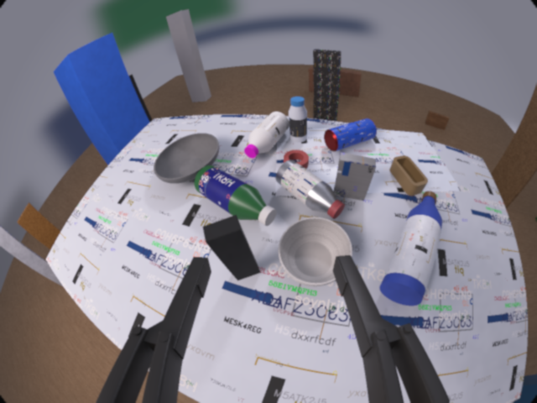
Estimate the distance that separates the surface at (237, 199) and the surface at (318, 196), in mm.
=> 127 millimeters
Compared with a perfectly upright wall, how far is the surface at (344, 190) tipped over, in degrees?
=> 0 deg
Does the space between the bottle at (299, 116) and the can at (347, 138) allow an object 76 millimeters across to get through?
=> no
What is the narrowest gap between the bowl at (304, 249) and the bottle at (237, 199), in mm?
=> 37 millimeters
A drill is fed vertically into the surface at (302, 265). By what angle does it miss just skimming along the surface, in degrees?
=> 89 deg
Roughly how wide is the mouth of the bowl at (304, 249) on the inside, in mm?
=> 98 millimeters
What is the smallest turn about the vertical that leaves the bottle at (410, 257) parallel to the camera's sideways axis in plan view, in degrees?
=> 51 deg
